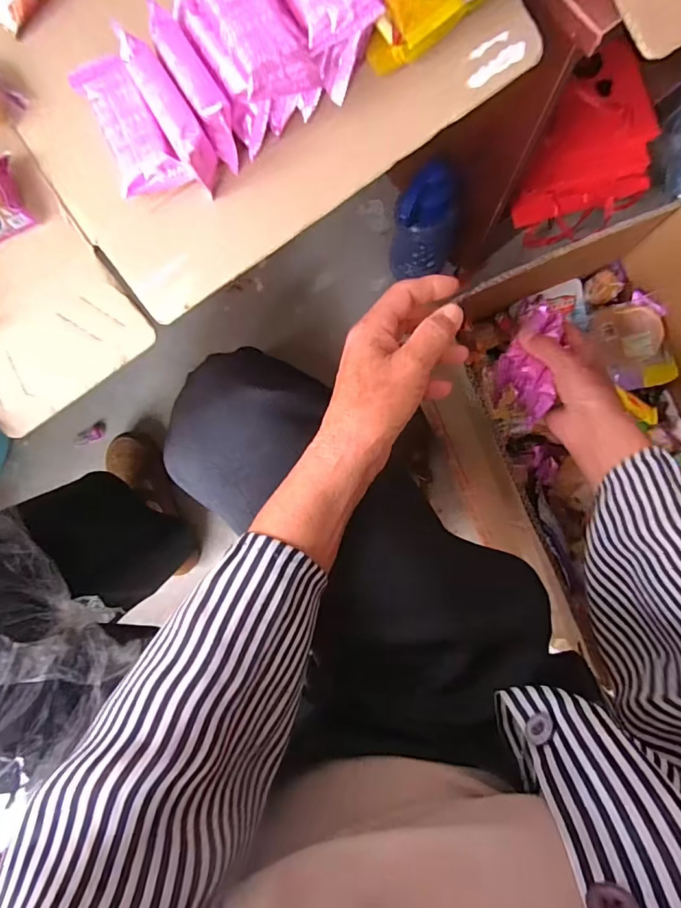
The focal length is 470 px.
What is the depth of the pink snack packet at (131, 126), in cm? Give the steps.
Edge pixels: (95, 60), (161, 192)
True size ≈ 9.7 cm
Size in pixels = √((161 − 95)² + (192 − 60)²) = 148 px
Distance = focal length × true size / size in pixels = 470 × 9.7 / 148 = 30.8 cm
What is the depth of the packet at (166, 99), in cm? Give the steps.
Edge pixels: (116, 26), (214, 191)
True size ≈ 11.8 cm
Size in pixels = √((214 − 116)² + (191 − 26)²) = 192 px
Distance = focal length × true size / size in pixels = 470 × 11.8 / 192 = 28.9 cm
